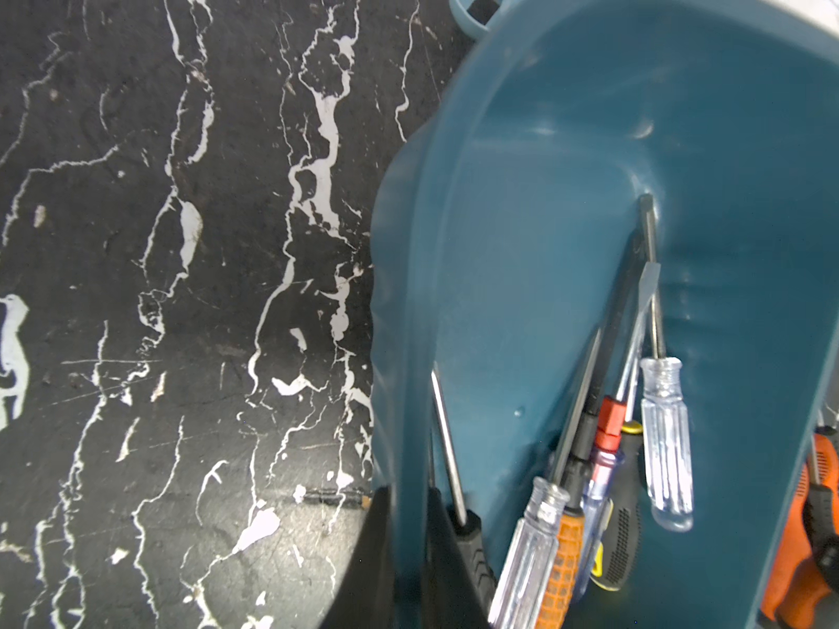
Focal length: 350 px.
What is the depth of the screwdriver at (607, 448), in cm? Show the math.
Real size ≈ 15.2 cm
Endpoints: (576, 599), (646, 263)
Size in pixels = √((646 - 576)² + (599 - 263)²) = 343 px
Distance from the camera = focal length · real size / size in pixels = 350 · 15.2 / 343 = 15.5 cm
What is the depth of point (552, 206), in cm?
15.7
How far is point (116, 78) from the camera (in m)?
0.145
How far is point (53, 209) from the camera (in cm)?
14.0
